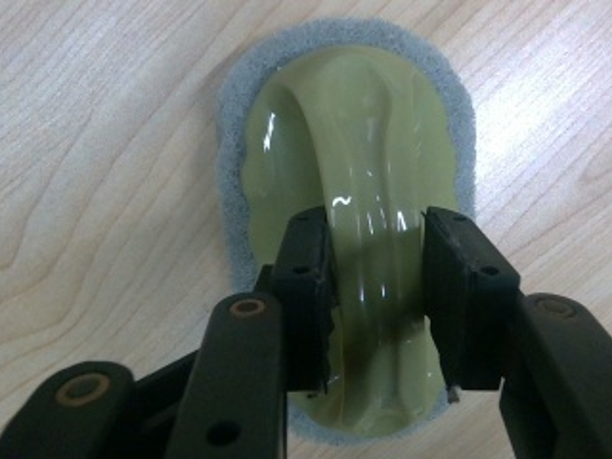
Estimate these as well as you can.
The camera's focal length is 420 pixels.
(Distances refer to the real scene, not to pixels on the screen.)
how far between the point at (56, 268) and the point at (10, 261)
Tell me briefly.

Close to 0.015 m.

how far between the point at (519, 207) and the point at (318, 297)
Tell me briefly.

Close to 0.109 m.

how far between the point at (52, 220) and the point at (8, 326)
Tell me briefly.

Close to 0.043 m.

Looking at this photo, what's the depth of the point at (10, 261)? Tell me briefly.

Roughly 0.150 m.

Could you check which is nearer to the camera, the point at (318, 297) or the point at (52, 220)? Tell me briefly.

the point at (318, 297)

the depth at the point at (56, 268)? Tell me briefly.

0.151 m from the camera.

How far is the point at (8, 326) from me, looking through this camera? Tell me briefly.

I'd estimate 0.155 m.

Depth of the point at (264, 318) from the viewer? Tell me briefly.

0.070 m.

